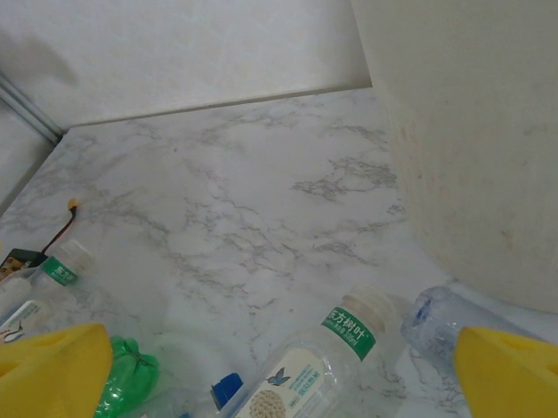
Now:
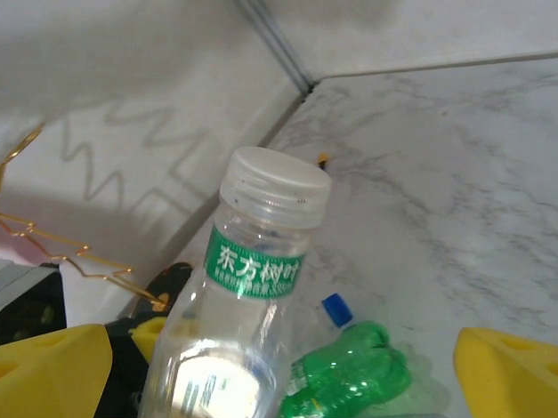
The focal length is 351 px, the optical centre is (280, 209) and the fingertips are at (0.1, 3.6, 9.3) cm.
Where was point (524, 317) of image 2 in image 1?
[235, 292]
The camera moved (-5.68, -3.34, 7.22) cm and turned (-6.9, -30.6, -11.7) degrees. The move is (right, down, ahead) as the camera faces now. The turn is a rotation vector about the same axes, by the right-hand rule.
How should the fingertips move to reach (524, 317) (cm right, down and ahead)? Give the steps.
Match in image 1: (235, 292)
Lens distortion: small
With the camera's turn undone = (235, 292) rotated by (6.9, 30.6, 11.7) degrees = (416, 261)
Shift in x = 416 − 524 = -108 px
Pixels from centre = 416 − 280 = 136 px
Depth = (focal length × move right − pixels from centre × move ahead) / shift = (351 × (-5.68) − 136 × 7.22) / (-108) = (-1993.68 − 981.92) / (-108) = -2975.6 / (-108) = 27.6 cm
Right of the camera ≈ 19.5 cm
Down from the camera ≈ 8.6 cm
From the fingertips = (right, down, depth) − fingertips = (19.5, 8.6, 27.6) − (0.1, 3.6, 9.3) = (19.4, 5.0, 18.3) cm
Between the fingers? no
